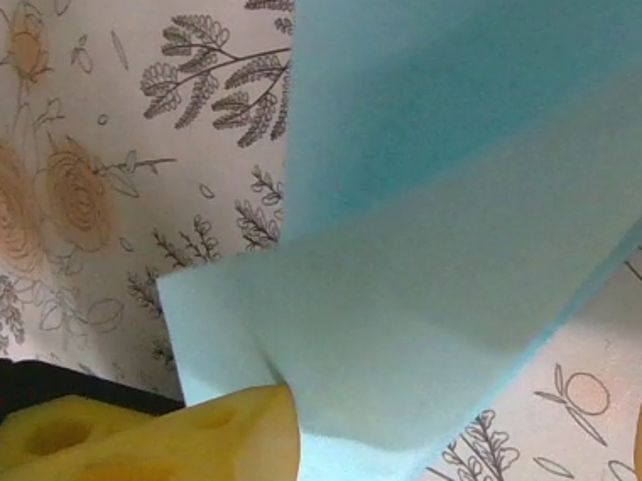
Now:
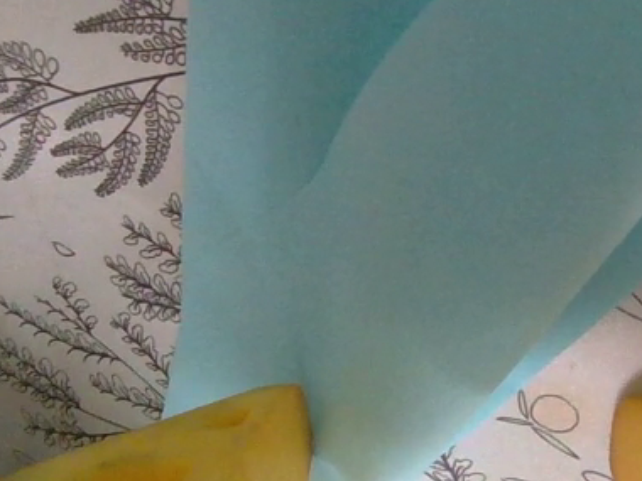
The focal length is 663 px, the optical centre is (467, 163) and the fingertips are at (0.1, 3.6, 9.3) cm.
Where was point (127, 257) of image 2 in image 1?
[252, 202]
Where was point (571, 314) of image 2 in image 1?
[608, 290]
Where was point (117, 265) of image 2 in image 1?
[243, 209]
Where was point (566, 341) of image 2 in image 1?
[602, 317]
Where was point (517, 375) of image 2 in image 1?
[550, 351]
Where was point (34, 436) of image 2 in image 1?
[158, 360]
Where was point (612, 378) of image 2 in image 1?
out of view
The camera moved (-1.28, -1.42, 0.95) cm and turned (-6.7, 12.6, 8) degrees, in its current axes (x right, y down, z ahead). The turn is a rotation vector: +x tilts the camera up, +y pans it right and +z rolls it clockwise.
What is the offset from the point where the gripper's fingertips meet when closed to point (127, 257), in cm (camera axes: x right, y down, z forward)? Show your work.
Match in image 1: (252, 202)
Lens distortion: small
Without the rotation = (252, 202) rotated by (6.7, -12.6, -8) degrees = (80, 168)
Shift in y = 168 - 257 = -89 px
Pixels from centre = 168 - 163 = 5 px
Depth = (focal length × move down - pixels from centre × move ahead) / shift = (663 × (-1.42) - 5 × 0.95) / (-89) = (-941.46 - 4.75) / (-89) = -946.21 / (-89) = 10.6 cm
Right of the camera = (x - centre x) × depth / focal length = (127 - 467) × 10.6 / 663 = -5.4 cm
Down from the camera = (y - centre y) × depth / focal length = (257 - 163) × 10.6 / 663 = 1.5 cm
From the fingertips = (right, down, depth) - fingertips = (-5.4, 1.5, 10.6) - (0.1, 3.6, 9.3) = (-5.5, -2.1, 1.3) cm
Between the fingers? no
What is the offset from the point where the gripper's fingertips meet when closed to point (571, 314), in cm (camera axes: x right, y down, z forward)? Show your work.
Match in image 1: (608, 290)
Lens distortion: small
Without the rotation = (608, 290) rotated by (6.7, -12.6, -8) degrees = (470, 199)
Shift in y = 199 - 314 = -115 px
Pixels from centre = 199 - 163 = 36 px
Depth = (focal length × move down - pixels from centre × move ahead) / shift = (663 × (-1.42) - 36 × 0.95) / (-115) = (-941.46 - 34.2) / (-115) = -975.66 / (-115) = 8.5 cm
Right of the camera = (x - centre x) × depth / focal length = (571 - 467) × 8.5 / 663 = 1.3 cm
Down from the camera = (y - centre y) × depth / focal length = (314 - 163) × 8.5 / 663 = 1.9 cm
From the fingertips = (right, down, depth) - fingertips = (1.3, 1.9, 8.5) - (0.1, 3.6, 9.3) = (1.2, -1.7, -0.8) cm
Between the fingers? maybe
